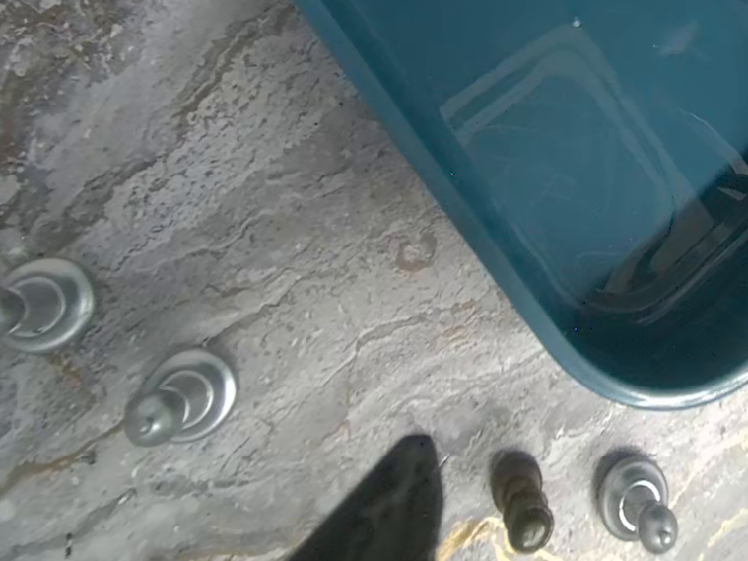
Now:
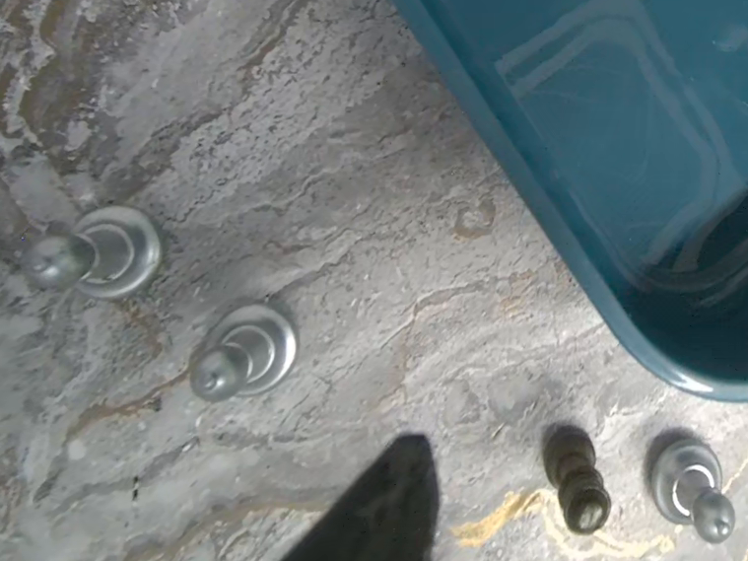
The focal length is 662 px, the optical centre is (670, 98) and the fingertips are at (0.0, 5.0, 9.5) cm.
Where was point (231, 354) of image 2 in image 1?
[167, 398]
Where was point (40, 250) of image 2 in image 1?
out of view
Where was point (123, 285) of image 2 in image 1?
[55, 337]
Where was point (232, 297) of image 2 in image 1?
[169, 343]
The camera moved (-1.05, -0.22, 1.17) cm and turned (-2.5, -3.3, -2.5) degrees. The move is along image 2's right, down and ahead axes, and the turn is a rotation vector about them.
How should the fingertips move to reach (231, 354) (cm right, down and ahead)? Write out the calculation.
Match in image 1: (167, 398)
Lens distortion: small, but non-square pixels can throw off triangulation
Depth: about 19.1 cm
Right of the camera: about -12.7 cm
Down from the camera: about 7.0 cm
Offset = (right, down, depth) - fingertips = (-12.7, 7.0, 19.1) - (0.0, 5.0, 9.5) = (-12.7, 2.0, 9.6) cm
Between the fingers? no
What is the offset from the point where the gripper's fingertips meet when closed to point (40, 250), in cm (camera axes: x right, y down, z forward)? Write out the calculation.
Match in image 1: out of view, so can't triangulate
Depth: about 18.5 cm
Right of the camera: about -17.6 cm
Down from the camera: about 4.0 cm
Offset = (right, down, depth) - fingertips = (-17.6, 4.0, 18.5) - (0.0, 5.0, 9.5) = (-17.6, -1.0, 9.0) cm
Between the fingers? no
